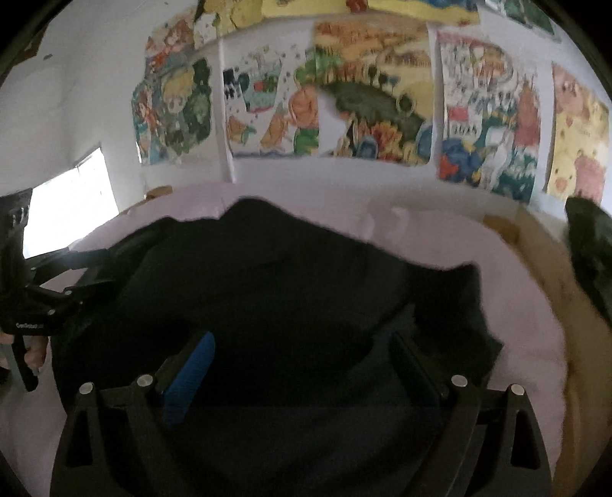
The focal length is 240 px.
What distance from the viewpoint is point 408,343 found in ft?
0.316

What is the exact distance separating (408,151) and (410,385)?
51.1cm

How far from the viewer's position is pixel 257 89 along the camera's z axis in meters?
0.470

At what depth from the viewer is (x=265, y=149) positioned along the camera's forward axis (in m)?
0.563

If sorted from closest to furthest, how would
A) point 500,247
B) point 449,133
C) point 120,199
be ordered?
point 500,247 → point 449,133 → point 120,199

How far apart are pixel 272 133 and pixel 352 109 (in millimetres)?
212

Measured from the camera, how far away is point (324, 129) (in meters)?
0.487

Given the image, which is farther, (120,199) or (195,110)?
(120,199)

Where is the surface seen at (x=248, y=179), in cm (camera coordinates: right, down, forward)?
(-15.8, -24.3, 63.5)

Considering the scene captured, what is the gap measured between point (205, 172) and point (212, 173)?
0.095ft

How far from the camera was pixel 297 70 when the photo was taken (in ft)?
1.353

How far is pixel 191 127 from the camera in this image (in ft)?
1.931

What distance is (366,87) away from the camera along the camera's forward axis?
392 mm

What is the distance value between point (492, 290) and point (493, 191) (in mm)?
356

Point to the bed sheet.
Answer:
(516, 306)

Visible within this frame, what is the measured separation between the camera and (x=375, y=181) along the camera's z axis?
1.691ft

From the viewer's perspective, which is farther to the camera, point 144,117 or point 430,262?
point 144,117

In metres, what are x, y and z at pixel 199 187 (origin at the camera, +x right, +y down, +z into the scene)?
(-0.257, -0.188, 0.522)

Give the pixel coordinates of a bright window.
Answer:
(72,206)
